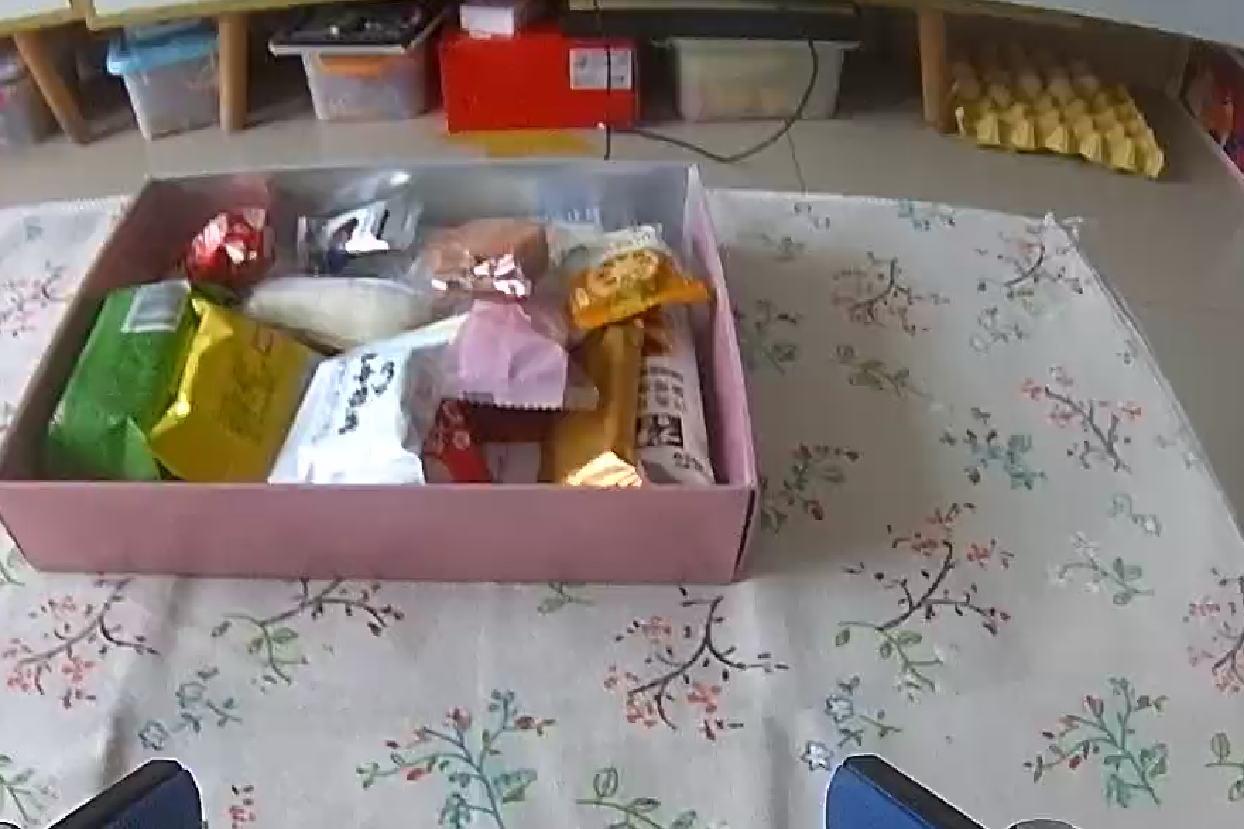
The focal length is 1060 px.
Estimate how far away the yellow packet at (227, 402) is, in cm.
36.2
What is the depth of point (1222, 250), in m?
1.001
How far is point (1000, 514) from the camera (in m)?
0.349
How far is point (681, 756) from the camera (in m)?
0.296
